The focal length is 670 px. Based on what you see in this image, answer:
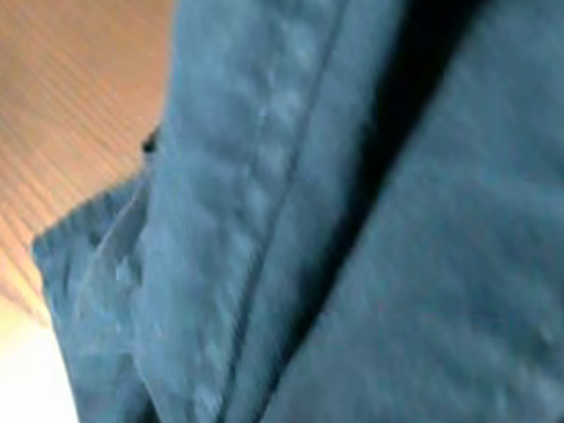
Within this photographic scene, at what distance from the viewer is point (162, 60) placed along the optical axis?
291 millimetres

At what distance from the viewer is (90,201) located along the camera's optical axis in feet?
0.989

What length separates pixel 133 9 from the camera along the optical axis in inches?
11.63

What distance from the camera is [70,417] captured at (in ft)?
1.009

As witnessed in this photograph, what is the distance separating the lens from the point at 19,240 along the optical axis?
1.039ft

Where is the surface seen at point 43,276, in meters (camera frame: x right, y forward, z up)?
(-0.112, 0.309, -0.030)

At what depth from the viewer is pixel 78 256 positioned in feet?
0.982

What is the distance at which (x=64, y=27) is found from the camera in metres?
0.308

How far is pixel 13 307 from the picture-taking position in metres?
0.318

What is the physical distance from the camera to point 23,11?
315mm

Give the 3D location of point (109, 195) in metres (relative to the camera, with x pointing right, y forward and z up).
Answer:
(-0.079, 0.298, 0.008)
